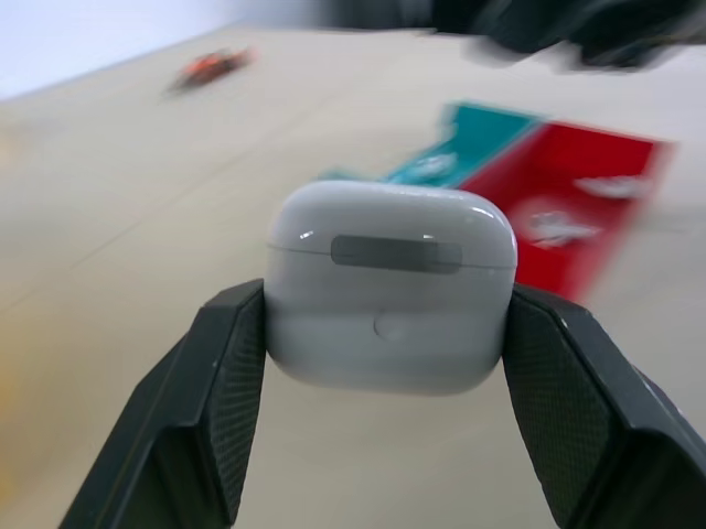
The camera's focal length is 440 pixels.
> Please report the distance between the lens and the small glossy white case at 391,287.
8.6 cm
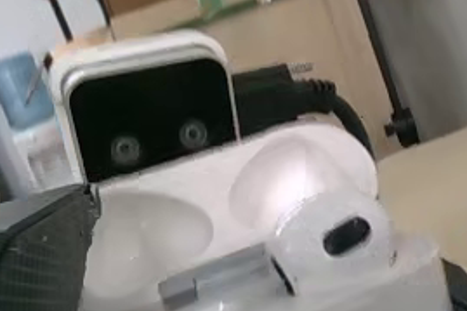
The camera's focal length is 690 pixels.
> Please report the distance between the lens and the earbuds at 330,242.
9.3 cm
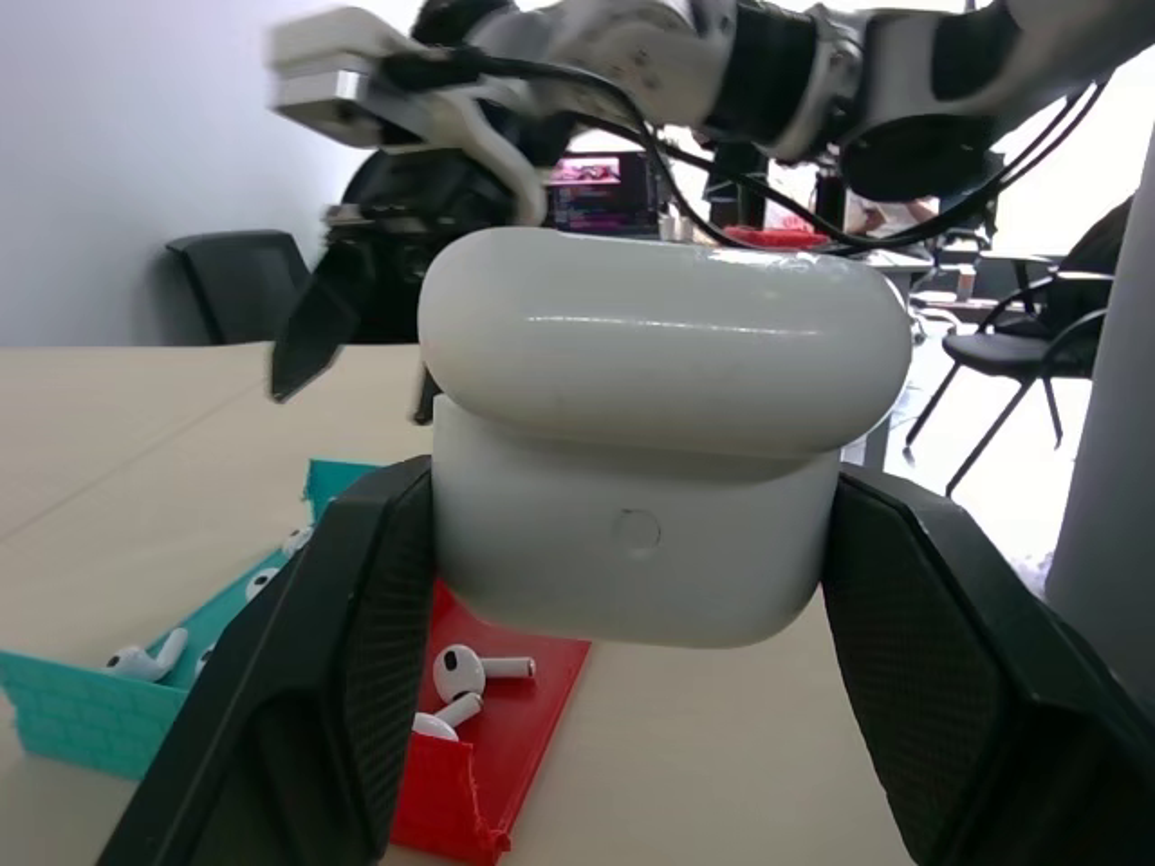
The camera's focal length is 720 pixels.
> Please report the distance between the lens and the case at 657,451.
8.3 cm
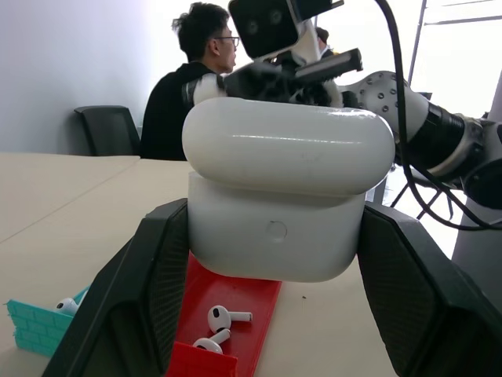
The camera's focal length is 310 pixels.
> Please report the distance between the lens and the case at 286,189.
8.0 cm
